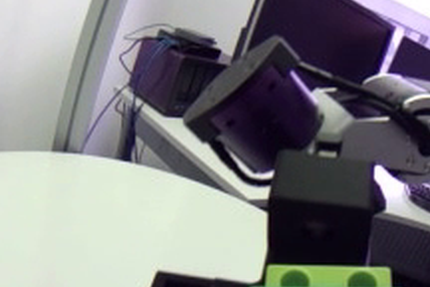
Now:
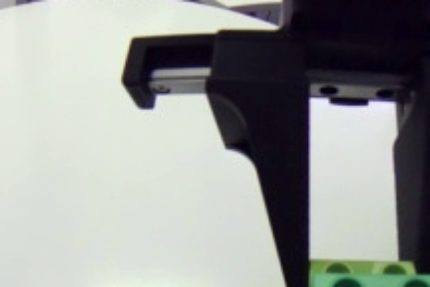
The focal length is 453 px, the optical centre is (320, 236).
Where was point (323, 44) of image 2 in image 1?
moved
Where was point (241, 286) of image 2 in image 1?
out of view
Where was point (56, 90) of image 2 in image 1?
[91, 262]
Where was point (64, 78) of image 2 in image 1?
[98, 250]
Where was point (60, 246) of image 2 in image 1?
out of view
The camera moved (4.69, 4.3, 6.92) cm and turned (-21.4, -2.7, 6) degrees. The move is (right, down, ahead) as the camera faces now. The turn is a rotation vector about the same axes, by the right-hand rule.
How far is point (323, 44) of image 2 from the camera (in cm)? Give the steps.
Same point in image 1: it moved, so can't triangulate
Depth by eye ≈ 13.7 cm
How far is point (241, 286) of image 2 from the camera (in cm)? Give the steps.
Same point in image 1: out of view, so can't triangulate
Depth by eye ≈ 38.6 cm
